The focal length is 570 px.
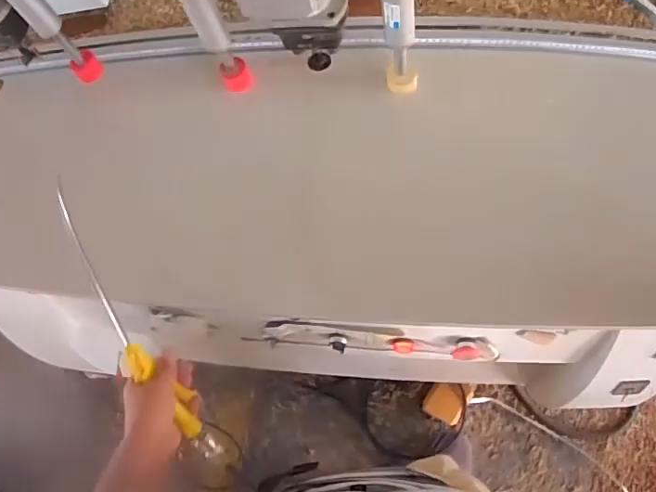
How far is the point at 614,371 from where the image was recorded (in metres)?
0.767

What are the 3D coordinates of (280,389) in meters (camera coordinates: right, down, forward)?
(-0.113, 0.358, 1.382)

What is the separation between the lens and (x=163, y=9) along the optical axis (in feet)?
2.718

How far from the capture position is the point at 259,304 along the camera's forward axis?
33.72 inches

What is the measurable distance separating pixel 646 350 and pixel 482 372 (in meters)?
0.460

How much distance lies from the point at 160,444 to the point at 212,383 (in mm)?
885

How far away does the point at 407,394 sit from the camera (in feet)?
4.416

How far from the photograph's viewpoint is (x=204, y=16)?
615 mm

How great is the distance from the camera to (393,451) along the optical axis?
1.300 metres

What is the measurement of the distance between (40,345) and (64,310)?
0.092m

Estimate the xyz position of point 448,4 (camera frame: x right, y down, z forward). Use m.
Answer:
(0.181, -0.342, 0.755)

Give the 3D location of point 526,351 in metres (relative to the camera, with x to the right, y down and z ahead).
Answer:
(0.279, 0.148, 0.753)

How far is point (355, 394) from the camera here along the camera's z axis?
53.99 inches

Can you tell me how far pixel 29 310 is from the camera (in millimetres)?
841

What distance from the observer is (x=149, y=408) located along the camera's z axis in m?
0.565
